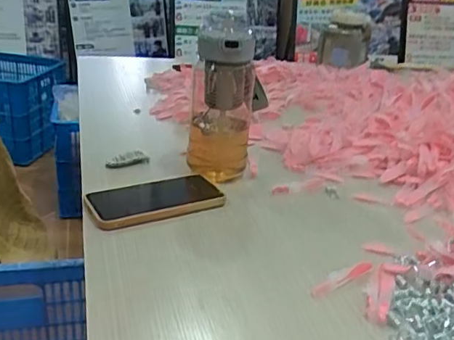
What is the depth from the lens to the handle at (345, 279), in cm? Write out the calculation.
Edge pixels: (311, 292), (371, 262)
Actual size parallel to the image plane ≈ 6.6 cm
Apparent size = sqrt((371 - 311)^2 + (292 - 262)^2) = 67 px
Focal length ≈ 510 px
Distance = focal length * actual size / apparent size = 510 * 6.6 / 67 = 50.2 cm
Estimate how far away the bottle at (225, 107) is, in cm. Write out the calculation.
Edge pixels: (230, 12), (213, 183)
Actual size parallel to the image plane ≈ 22.7 cm
Apparent size = sqrt((230 - 213)^2 + (183 - 12)^2) = 172 px
Distance = focal length * actual size / apparent size = 510 * 22.7 / 172 = 67.3 cm
